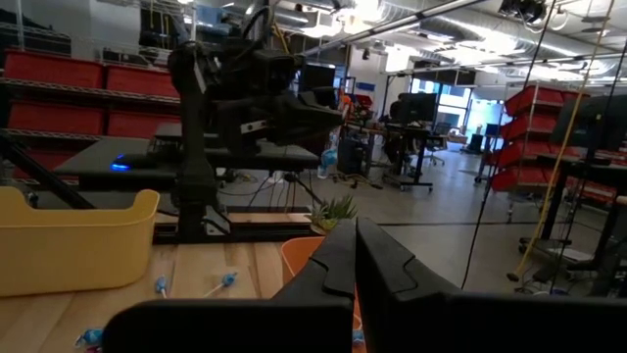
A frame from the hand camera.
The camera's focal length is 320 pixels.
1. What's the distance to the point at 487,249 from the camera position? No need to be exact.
2.9m.
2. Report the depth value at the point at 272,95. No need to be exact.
0.4m.
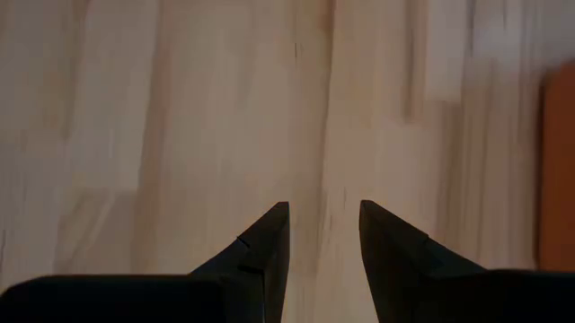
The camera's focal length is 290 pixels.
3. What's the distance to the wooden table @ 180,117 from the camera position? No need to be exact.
0.2m.
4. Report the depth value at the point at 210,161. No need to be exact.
0.2m.
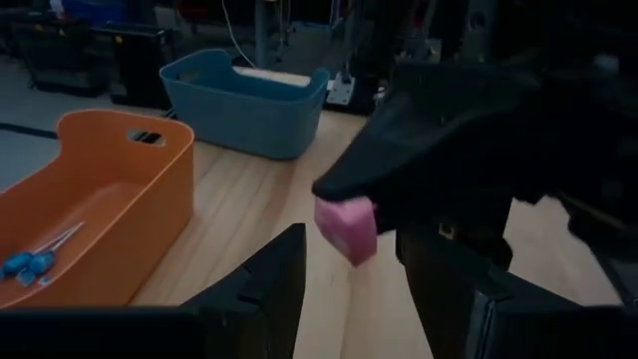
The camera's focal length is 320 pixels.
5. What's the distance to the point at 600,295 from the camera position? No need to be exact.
0.4m.
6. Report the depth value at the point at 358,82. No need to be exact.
0.7m.
